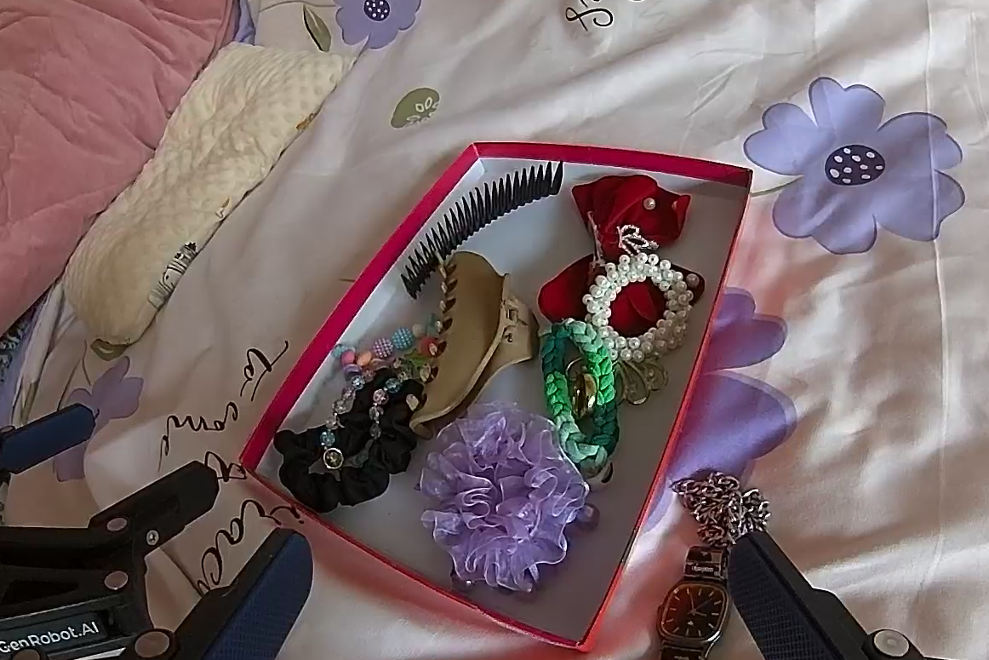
Q: open gripper how much for the purple scrunchie? In meters, please. A rough figure will do.
A: 0.07
Q: distance camera the purple scrunchie
In meters, please. A rough figure will do.
A: 0.22
Q: How far does the camera sit from the red box? In meters, please. A rough figure will do.
A: 0.33
